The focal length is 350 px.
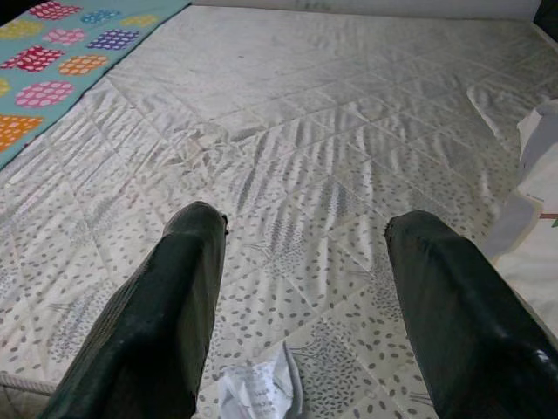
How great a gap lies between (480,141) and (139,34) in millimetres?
1031

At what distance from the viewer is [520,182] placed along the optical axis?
51.5cm

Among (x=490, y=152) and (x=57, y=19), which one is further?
(x=57, y=19)

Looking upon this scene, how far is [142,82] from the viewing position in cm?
89.5

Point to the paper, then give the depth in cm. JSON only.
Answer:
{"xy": [257, 394], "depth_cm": 37.5}

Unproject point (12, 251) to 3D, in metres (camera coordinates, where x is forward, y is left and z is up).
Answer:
(0.515, 0.393, -0.065)

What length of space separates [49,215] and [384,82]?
31.14 inches

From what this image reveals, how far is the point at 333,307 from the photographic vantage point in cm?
44.7

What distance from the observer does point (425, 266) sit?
7.8 cm

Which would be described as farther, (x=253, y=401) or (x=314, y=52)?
(x=314, y=52)

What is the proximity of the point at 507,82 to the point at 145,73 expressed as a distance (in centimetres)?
94.2

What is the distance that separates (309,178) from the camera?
24.66 inches

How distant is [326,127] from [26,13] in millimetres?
1175

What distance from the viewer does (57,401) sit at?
0.164ft

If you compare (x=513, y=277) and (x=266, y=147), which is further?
(x=266, y=147)

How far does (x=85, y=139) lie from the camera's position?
719 millimetres

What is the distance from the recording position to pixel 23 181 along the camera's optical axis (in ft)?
2.059

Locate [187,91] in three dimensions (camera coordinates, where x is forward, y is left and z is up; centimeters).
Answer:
(85.9, 22.8, 28.3)
